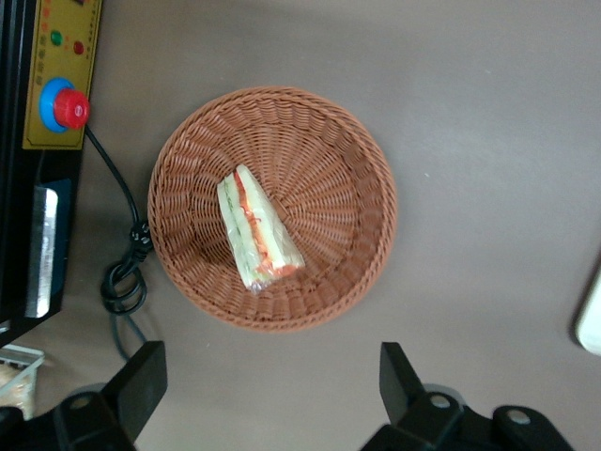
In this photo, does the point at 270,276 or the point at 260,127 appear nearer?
the point at 270,276

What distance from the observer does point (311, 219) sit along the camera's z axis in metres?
0.46

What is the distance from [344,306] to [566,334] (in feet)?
1.08

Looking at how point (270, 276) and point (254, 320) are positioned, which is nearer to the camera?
point (270, 276)

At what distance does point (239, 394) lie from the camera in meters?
0.54

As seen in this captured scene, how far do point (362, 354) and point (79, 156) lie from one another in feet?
1.51

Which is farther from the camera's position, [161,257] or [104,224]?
[104,224]

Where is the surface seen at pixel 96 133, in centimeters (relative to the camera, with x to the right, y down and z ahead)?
(-26.5, -12.4, 46.4)

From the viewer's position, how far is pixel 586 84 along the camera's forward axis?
44.0 cm

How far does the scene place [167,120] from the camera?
45.9cm

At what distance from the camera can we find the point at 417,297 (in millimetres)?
501

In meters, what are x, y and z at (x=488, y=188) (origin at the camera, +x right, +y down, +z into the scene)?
(0.240, -0.054, 0.468)

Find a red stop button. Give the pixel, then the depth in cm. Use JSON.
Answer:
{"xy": [72, 109], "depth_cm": 38.0}

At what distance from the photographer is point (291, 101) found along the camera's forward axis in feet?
1.32

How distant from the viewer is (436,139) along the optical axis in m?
0.46

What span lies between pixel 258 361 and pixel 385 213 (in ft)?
0.93

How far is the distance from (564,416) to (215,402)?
0.52 metres

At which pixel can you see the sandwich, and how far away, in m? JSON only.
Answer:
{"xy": [255, 234], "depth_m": 0.384}

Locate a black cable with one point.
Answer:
[122,273]

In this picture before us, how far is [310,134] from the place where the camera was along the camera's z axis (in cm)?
44.9

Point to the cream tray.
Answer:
[592, 320]

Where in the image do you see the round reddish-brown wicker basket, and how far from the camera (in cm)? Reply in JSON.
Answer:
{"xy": [366, 160], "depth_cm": 41.5}
